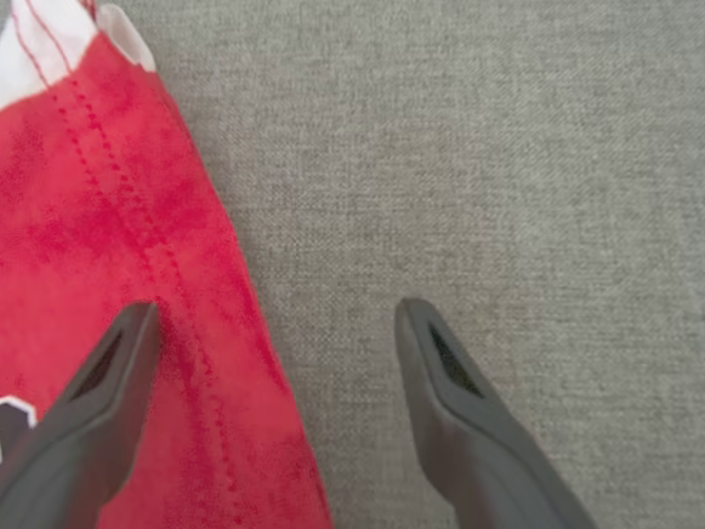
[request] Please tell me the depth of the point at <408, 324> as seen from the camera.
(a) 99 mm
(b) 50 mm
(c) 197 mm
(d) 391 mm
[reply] a
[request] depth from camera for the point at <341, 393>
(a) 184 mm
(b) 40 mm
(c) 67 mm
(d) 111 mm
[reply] d
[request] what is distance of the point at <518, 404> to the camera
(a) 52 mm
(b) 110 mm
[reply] b
